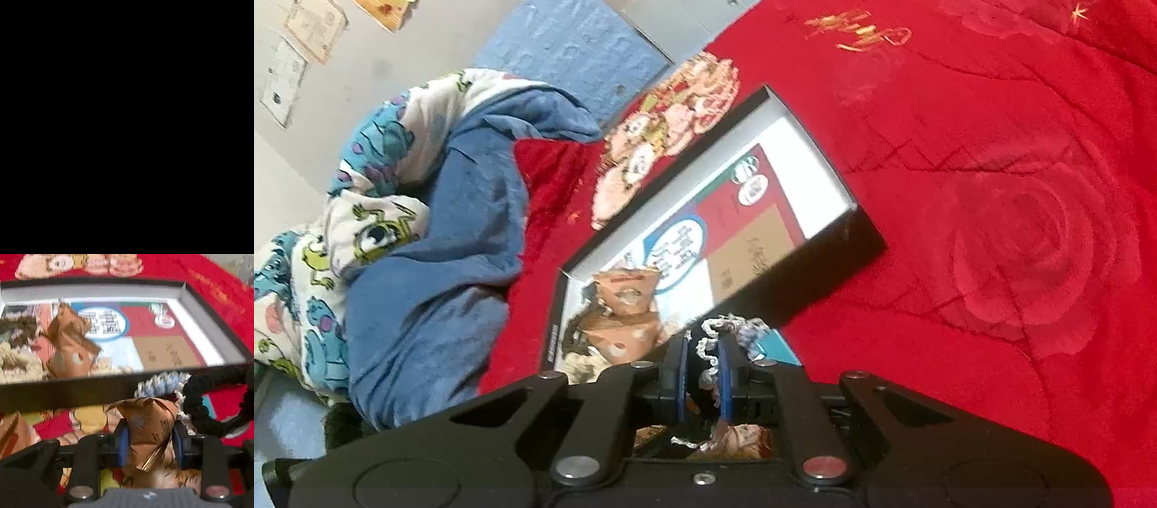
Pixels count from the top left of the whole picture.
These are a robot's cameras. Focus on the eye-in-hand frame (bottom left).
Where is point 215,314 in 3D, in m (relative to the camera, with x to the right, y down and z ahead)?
(0.129, -0.098, 0.316)

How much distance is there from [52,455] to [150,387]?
0.133 meters

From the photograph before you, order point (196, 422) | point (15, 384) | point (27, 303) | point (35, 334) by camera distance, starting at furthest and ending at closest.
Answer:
point (27, 303)
point (35, 334)
point (15, 384)
point (196, 422)

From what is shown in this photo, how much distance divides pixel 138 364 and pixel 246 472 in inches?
7.82

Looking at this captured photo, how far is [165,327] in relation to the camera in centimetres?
32.4

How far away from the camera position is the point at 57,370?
21.9 centimetres

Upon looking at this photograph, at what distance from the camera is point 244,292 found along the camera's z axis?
528 mm

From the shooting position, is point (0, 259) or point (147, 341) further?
point (0, 259)

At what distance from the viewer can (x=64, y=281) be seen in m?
0.334

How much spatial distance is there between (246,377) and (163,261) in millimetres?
519

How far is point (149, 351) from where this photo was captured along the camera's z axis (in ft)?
0.933

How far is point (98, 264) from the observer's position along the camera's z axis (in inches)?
18.96

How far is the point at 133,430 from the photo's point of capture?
0.454ft

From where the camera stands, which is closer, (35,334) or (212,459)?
(212,459)

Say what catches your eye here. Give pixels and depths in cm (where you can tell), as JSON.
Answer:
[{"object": "dark brown scrunchie", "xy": [5, 327], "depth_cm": 26.7}, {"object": "black scrunchie", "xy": [203, 408]}, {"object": "shallow black box", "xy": [103, 395], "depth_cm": 21.3}, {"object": "cream scrunchie", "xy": [13, 362], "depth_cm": 22.5}, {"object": "blue-and-white scrunchie", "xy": [160, 384], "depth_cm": 20.7}]

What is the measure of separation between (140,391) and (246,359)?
148 mm

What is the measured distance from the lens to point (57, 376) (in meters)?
0.221

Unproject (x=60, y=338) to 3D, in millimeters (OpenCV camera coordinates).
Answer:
(-63, -39, 209)
